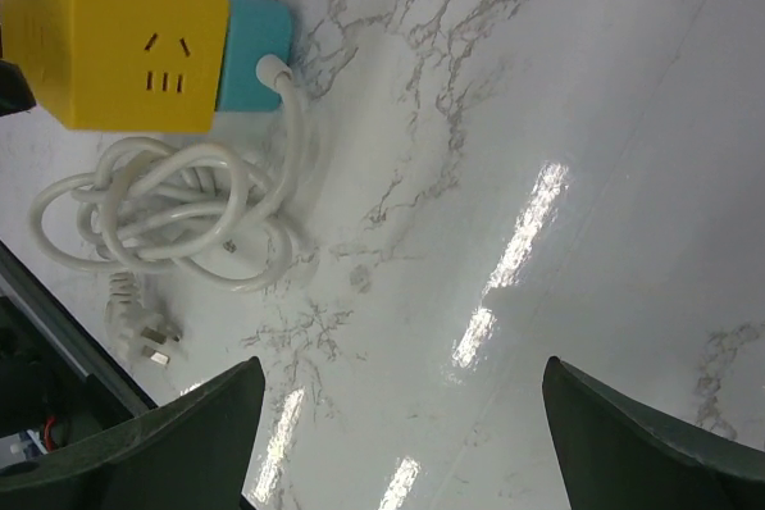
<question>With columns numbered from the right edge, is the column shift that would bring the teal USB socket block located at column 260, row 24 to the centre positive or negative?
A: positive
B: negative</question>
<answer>B: negative</answer>
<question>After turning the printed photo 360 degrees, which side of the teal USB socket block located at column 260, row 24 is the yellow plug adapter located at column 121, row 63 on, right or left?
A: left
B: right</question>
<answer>A: left</answer>
